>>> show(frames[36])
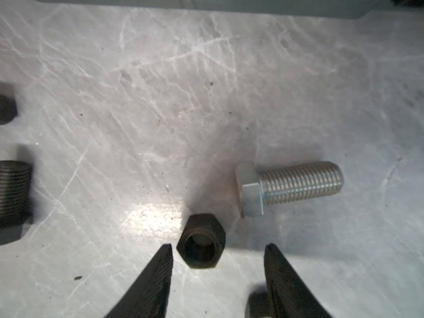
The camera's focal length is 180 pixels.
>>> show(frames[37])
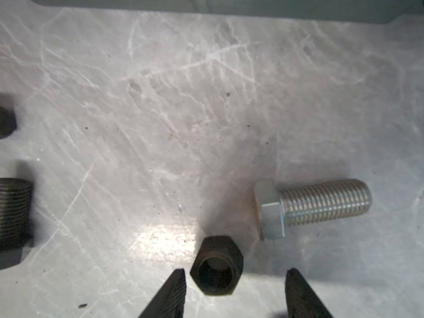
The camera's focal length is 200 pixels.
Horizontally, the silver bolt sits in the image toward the right.
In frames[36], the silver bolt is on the right.
